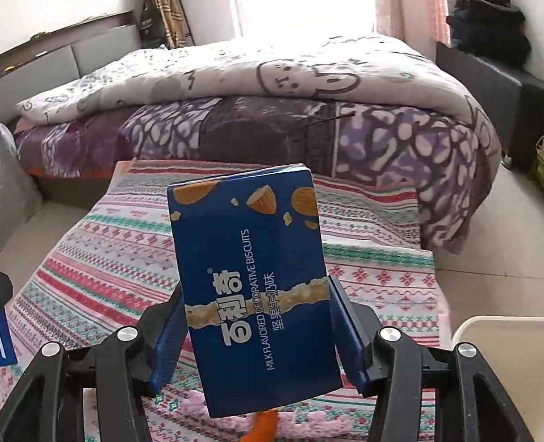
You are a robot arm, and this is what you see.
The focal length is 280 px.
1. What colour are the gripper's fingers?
The gripper's fingers are black.
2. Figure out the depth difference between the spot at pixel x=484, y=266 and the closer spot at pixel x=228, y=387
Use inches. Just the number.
18.7
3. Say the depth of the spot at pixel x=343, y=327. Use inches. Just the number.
3.5
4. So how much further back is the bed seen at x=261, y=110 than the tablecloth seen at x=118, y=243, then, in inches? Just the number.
4.3
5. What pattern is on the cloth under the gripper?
Stripes with small floral designs
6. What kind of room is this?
A bedroom
